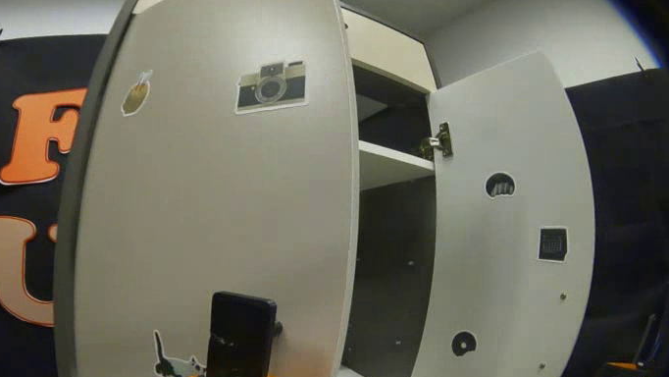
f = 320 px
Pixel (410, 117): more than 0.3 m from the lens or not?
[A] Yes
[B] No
A
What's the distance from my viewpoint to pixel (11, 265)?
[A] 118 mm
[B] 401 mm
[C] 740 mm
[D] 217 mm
B
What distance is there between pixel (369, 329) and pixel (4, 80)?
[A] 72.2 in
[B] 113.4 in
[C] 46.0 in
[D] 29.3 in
C
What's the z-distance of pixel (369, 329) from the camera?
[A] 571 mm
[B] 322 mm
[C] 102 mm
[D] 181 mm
A
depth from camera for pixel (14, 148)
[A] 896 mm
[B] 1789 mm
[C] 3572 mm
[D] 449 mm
D
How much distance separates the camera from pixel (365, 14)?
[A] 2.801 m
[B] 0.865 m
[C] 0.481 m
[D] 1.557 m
C
